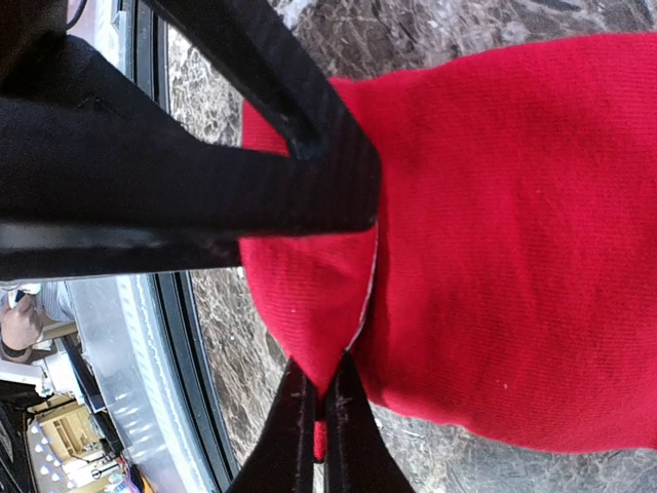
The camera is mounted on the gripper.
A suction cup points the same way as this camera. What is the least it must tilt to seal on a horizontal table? 41 degrees
